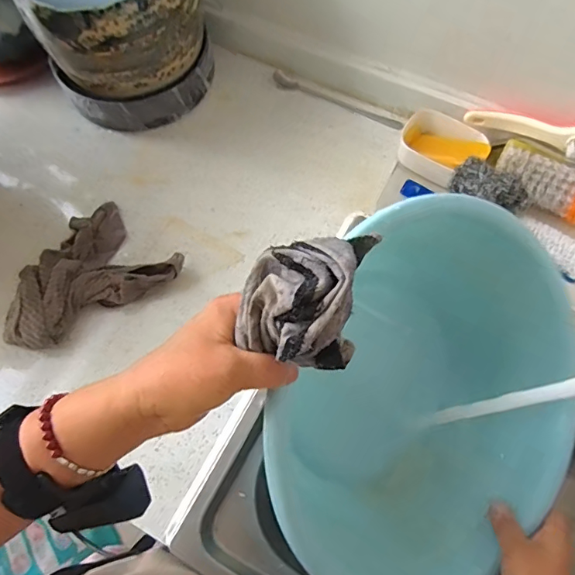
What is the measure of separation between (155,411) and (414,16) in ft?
1.774

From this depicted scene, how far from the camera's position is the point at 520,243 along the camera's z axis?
1.424 ft

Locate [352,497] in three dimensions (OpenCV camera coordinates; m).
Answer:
(0.062, 0.203, 0.452)

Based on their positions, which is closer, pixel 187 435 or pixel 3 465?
pixel 3 465

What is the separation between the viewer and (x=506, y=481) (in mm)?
483

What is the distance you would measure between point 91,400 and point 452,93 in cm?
55.8

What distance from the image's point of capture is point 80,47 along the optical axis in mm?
528

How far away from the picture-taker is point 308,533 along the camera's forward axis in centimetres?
37.4

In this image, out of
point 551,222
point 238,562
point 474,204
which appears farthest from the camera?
point 551,222

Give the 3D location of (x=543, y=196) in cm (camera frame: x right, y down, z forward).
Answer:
(31.0, -11.0, 56.7)

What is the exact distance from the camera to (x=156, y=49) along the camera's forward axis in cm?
55.0

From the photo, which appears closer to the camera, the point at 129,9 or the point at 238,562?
the point at 238,562

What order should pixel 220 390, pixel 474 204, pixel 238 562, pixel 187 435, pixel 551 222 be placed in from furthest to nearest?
1. pixel 551 222
2. pixel 187 435
3. pixel 238 562
4. pixel 474 204
5. pixel 220 390

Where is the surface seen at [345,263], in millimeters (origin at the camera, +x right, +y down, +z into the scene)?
(29, -12, 238)

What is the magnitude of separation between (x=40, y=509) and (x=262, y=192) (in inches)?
16.71

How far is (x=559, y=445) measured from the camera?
0.473m

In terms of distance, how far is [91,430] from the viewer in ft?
0.928

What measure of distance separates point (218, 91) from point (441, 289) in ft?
1.408

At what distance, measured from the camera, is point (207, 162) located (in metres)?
0.624

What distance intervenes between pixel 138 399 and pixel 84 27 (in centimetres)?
43.3

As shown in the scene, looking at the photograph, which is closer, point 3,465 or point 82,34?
point 3,465

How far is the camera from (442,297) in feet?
1.570

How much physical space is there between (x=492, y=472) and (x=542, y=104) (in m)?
0.431
